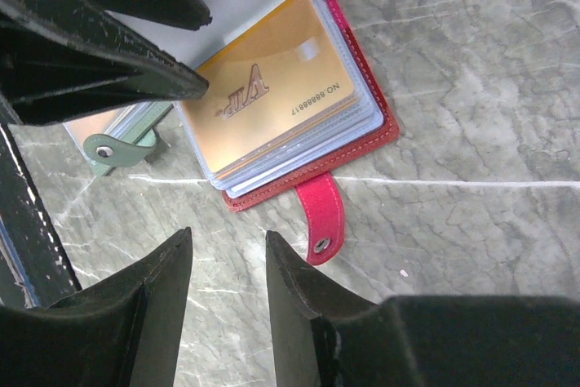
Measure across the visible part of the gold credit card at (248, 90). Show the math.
Physical size ~ 8.4 cm
Edge pixels: (189, 124), (332, 44)
Apparent size = sqrt((332 - 189)**2 + (124 - 44)**2) = 164 px
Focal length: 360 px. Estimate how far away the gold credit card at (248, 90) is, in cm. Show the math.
Depth = focal length * physical size / apparent size = 360 * 8.4 / 164 = 18.4 cm
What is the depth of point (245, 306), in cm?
23.3
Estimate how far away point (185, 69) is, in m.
0.15
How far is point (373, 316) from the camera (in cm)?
3.7
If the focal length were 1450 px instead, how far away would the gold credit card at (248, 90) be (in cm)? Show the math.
Depth = focal length * physical size / apparent size = 1450 * 8.4 / 164 = 74.3 cm
